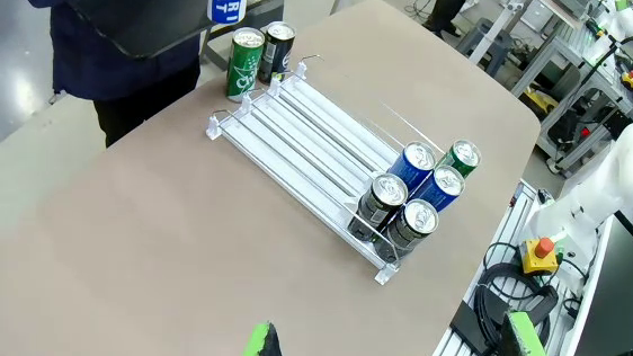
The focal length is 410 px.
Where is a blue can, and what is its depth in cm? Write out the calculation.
Pixel: (444, 185)
Edges: (429, 203), (457, 171)
Size in the image = √((457 − 429)² + (203 − 171)²) = 43 px
True size ≈ 6.2 cm
Depth = focal length × true size / size in the image = 410 × 6.2 / 43 = 59.1 cm
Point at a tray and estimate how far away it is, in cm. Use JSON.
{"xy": [149, 5], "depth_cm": 56.7}
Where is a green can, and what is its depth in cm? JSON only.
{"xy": [246, 52], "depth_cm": 60.1}
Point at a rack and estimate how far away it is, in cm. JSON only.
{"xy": [323, 153], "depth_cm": 69.8}
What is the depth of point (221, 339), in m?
0.50
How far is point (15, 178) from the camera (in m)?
1.25
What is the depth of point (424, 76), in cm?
93.0
